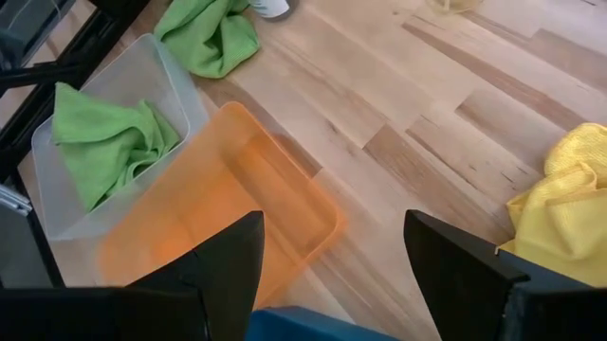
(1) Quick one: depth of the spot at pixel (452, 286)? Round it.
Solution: 0.08 meters
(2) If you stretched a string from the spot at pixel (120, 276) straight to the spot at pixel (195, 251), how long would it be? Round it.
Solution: 0.42 meters
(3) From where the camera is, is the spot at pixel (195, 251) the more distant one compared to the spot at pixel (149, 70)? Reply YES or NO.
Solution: NO
